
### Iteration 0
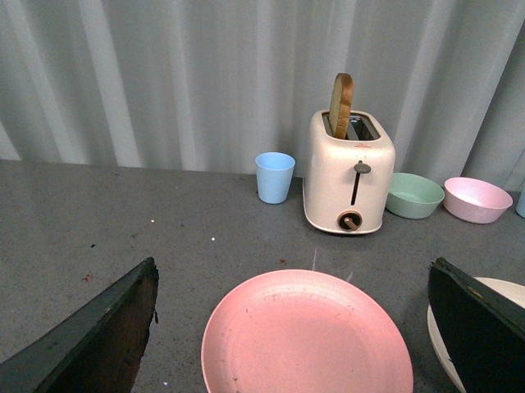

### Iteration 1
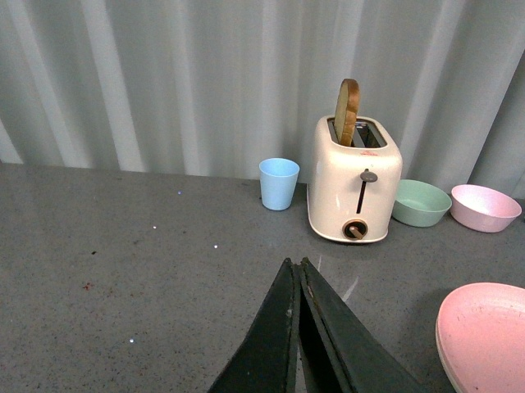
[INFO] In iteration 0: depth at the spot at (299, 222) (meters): 0.60
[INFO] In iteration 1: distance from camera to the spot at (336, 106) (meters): 0.65
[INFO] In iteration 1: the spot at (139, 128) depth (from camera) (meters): 0.71
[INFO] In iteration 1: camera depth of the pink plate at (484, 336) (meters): 0.40
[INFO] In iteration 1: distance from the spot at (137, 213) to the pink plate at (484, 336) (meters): 0.57
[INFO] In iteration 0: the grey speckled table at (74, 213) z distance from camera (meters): 0.61
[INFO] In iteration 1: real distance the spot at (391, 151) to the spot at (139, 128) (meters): 0.52
